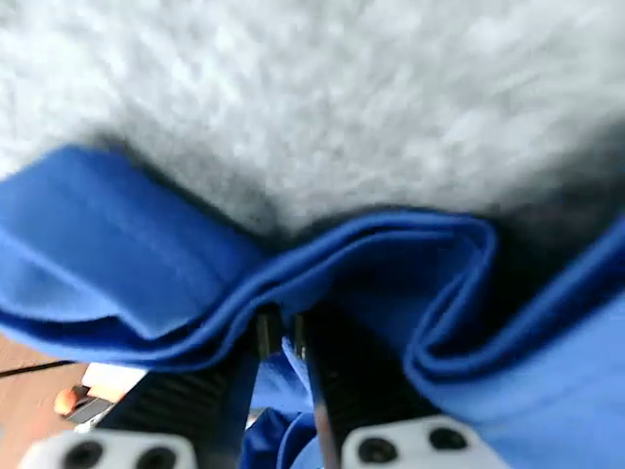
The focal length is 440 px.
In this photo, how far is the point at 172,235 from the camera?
98 millimetres

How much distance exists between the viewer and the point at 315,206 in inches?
3.89

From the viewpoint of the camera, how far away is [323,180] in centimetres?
9.1

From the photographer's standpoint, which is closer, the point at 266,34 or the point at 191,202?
the point at 266,34

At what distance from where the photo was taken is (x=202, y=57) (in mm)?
73

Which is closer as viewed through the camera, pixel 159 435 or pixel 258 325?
pixel 159 435

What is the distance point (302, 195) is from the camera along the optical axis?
0.318 feet

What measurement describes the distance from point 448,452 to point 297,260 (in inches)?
1.80

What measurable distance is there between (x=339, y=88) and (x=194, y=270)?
0.170 feet

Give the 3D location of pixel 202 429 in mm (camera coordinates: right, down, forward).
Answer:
(-18, 37, 82)

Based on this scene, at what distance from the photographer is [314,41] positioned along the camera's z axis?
0.07 m

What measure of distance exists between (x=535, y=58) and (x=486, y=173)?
24mm

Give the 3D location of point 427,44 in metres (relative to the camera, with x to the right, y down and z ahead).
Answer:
(0.018, -0.026, 0.063)

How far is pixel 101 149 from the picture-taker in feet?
0.31

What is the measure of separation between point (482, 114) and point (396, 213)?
0.03 metres

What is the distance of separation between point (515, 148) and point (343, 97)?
30mm

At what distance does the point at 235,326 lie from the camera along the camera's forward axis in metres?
0.10

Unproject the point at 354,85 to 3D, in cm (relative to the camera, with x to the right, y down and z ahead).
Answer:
(0.9, -2.3, 7.1)

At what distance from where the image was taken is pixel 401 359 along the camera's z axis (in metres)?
0.10

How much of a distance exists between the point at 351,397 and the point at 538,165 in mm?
56
